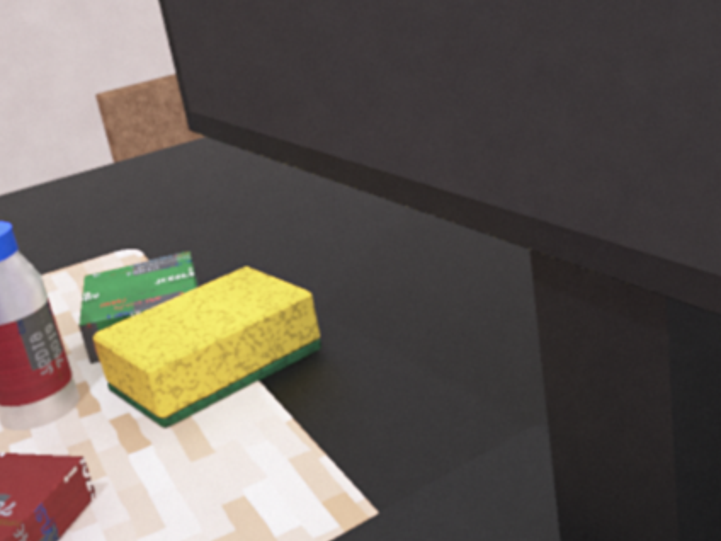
Depth estimate for the bottle near (12, 330), please.
=> 0.535 meters.
I'd like the distance from the camera to the sponge near (206, 344).
=> 0.537 meters.
between the spot at pixel (524, 325) and the spot at pixel (175, 126) which is further from camera
=> The spot at pixel (175, 126).
Between the spot at pixel (456, 249) and the spot at pixel (33, 274), which is at greater depth?
=> The spot at pixel (456, 249).
So how far is the sponge near (206, 344) from the bottle near (12, 330)?
=> 0.101 meters.
What depth does the camera see the spot at pixel (514, 346) at?
=> 0.555 meters.
Need depth of the spot at pixel (514, 205) from the camera.
=> 0.302 meters.
